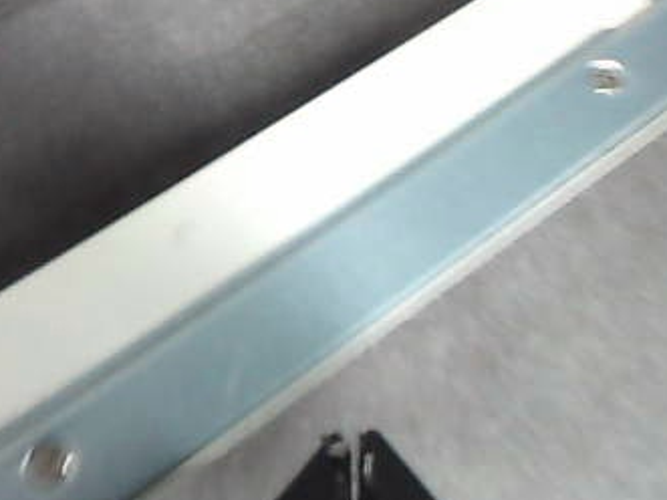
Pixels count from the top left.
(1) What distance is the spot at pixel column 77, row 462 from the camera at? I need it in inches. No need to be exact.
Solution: ~6 in
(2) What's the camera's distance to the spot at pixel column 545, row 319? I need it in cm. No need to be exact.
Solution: ~21 cm
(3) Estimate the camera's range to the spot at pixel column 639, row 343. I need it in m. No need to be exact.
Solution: ~0.22 m
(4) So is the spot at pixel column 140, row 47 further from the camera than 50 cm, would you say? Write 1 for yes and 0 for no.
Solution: 0
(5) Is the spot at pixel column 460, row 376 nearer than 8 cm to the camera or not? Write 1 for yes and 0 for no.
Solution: 0
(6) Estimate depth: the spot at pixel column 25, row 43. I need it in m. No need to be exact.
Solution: ~0.20 m
